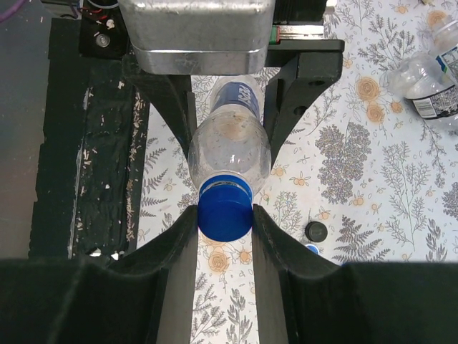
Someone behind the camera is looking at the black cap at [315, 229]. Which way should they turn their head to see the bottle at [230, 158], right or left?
Left.

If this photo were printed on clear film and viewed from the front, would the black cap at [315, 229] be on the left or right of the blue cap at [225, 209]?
Right.

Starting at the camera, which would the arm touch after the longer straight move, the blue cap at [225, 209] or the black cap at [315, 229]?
The black cap.

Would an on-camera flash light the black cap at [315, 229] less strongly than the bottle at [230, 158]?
Yes.

